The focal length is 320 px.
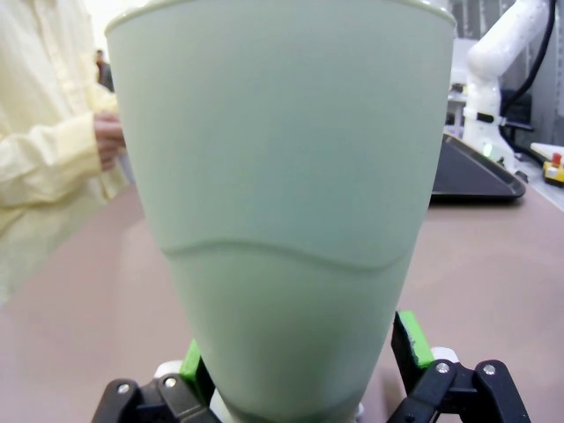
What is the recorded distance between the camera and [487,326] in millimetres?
172

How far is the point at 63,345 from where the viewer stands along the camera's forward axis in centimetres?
16.7

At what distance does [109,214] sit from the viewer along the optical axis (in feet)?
1.131

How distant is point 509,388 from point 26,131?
567 mm

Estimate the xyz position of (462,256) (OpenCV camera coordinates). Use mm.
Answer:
(154, 33, 245)

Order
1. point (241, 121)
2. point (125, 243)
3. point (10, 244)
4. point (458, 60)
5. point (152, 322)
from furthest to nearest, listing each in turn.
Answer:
point (458, 60) > point (10, 244) > point (125, 243) > point (152, 322) > point (241, 121)

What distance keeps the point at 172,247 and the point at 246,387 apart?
51mm

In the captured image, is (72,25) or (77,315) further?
(72,25)

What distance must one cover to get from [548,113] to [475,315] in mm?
3705

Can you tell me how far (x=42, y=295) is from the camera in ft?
0.694

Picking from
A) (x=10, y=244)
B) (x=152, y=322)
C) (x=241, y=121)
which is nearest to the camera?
(x=241, y=121)

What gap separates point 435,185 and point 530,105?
3704mm

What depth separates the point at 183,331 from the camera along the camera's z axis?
187 mm

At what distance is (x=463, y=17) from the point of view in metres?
3.538

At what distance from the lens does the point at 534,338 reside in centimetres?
15.3

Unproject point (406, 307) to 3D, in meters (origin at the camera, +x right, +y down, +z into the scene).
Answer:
(0.083, 0.060, 0.199)

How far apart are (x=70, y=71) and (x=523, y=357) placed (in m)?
0.680

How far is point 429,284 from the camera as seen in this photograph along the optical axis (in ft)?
0.710

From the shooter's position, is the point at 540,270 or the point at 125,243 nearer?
the point at 540,270

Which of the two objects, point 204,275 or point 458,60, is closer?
point 204,275

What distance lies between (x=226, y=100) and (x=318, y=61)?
0.051 ft

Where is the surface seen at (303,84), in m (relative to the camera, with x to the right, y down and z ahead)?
(0.003, -0.020, 0.046)

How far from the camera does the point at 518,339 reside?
0.511 feet
